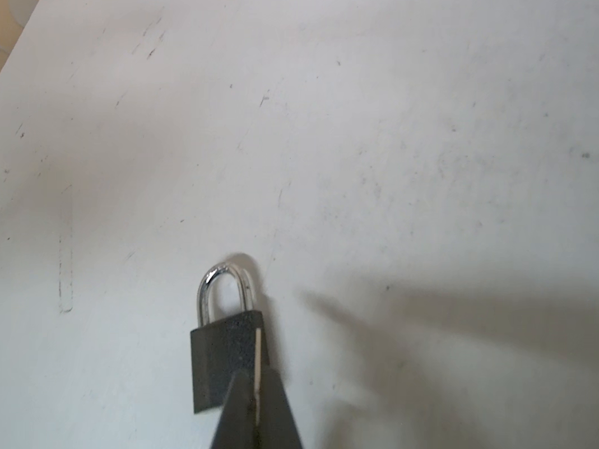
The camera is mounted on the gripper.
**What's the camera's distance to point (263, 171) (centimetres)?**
17.7 cm

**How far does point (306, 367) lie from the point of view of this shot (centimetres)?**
14.3 cm

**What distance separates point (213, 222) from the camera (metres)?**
0.181 m

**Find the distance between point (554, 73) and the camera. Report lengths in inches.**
5.2 in

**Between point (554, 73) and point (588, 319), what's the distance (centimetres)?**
7.4 cm

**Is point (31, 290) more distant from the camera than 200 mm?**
Yep

